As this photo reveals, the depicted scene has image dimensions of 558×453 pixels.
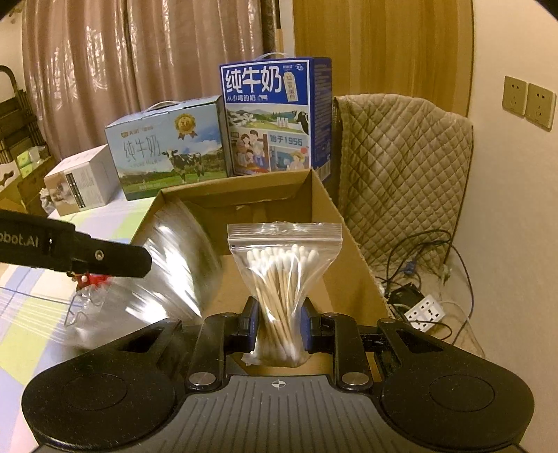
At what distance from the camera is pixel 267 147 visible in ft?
1.728

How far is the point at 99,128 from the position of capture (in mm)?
1283

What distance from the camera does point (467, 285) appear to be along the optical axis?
621mm

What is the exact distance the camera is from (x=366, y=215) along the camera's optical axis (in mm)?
651

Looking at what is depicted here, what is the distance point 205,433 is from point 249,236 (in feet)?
0.387

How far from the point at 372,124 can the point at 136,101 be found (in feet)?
4.339

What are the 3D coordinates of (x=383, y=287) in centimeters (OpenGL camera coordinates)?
(30.6, -13.4, -71.1)

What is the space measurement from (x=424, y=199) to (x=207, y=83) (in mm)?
1238

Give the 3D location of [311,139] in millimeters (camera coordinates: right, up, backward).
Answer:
(63, 193, -462)

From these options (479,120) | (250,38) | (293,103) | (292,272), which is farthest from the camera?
(250,38)

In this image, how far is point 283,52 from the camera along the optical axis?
71.0 cm

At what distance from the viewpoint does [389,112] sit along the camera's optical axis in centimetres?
51.9

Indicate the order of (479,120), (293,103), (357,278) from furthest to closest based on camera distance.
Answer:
(479,120), (293,103), (357,278)

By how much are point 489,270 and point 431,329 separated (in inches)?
9.04

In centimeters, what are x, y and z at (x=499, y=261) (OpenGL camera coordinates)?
(56.6, -5.2, -48.8)

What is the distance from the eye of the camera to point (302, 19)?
1.386ft

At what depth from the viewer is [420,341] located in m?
0.073

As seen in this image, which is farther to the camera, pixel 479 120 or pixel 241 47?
pixel 241 47

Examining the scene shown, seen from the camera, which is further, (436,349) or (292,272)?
(292,272)

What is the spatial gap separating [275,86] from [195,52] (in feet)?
3.582

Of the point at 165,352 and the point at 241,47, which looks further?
the point at 241,47

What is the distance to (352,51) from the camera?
46.7cm

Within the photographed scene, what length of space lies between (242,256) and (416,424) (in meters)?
0.122
